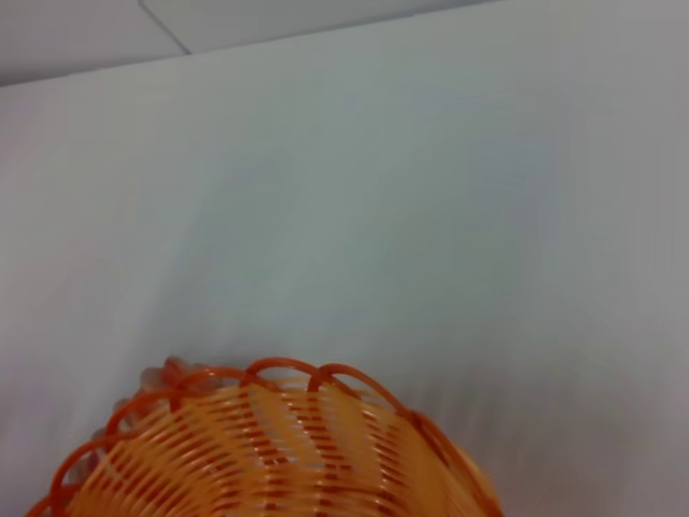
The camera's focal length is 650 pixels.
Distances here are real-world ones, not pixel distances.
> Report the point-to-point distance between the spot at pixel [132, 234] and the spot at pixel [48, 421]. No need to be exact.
13 cm
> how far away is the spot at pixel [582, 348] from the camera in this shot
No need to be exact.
26 cm
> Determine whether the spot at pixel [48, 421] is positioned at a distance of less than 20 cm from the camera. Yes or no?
No
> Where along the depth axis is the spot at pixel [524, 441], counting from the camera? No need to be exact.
25 cm
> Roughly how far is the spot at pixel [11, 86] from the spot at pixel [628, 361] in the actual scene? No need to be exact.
67 cm
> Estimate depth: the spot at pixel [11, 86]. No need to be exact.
69 cm
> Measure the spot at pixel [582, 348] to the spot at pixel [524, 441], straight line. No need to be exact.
4 cm
